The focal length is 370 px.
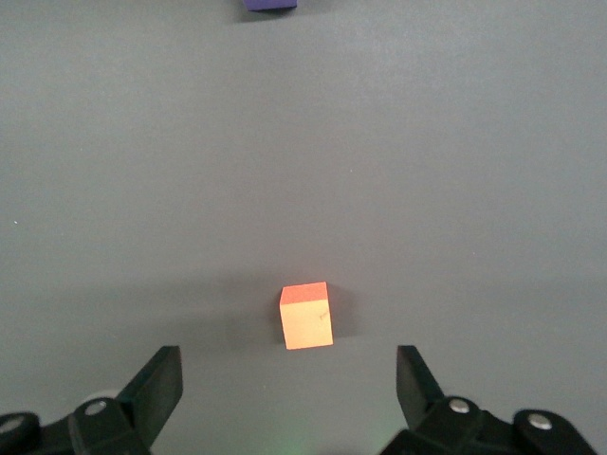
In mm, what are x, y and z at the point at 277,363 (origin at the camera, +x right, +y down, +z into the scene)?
(-42, 199, 541)

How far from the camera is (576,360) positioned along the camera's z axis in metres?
0.532

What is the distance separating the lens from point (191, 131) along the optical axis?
18.57 inches

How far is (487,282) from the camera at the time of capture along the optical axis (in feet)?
1.670

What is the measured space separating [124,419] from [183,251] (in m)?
0.418

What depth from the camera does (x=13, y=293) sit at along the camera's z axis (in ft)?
1.722

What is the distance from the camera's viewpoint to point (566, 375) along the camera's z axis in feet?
1.763

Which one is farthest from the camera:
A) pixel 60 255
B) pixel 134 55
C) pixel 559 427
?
pixel 60 255

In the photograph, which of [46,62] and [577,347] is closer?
[46,62]

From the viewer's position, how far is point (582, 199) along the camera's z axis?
48.2 centimetres

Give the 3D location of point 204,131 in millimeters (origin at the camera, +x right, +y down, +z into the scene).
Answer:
(-131, -126, 472)

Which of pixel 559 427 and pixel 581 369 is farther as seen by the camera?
pixel 581 369

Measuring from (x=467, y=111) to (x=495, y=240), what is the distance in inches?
6.94

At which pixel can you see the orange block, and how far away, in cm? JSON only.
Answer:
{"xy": [307, 315], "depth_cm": 46.2}

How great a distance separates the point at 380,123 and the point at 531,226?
0.812 feet

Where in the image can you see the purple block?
(267, 5)

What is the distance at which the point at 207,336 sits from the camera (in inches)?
21.02

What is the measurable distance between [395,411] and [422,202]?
0.322m

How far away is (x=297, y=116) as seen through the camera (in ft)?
1.529
